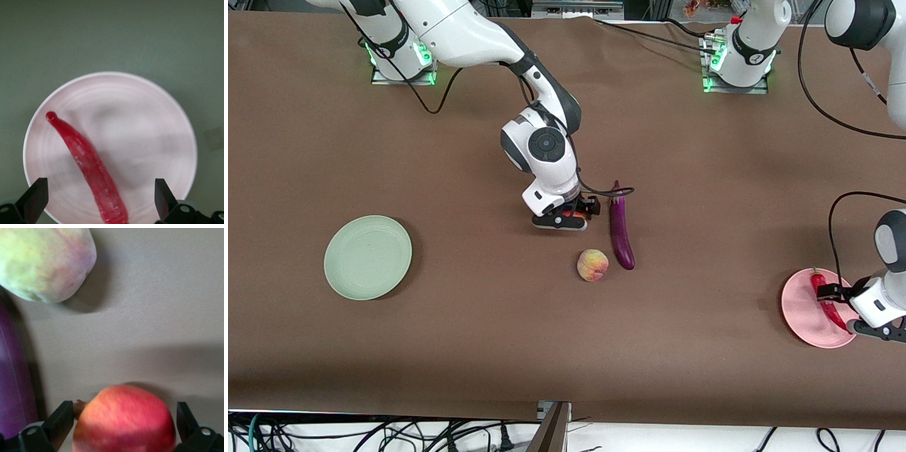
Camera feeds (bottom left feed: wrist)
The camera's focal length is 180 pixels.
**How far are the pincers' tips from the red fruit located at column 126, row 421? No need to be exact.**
5 cm.

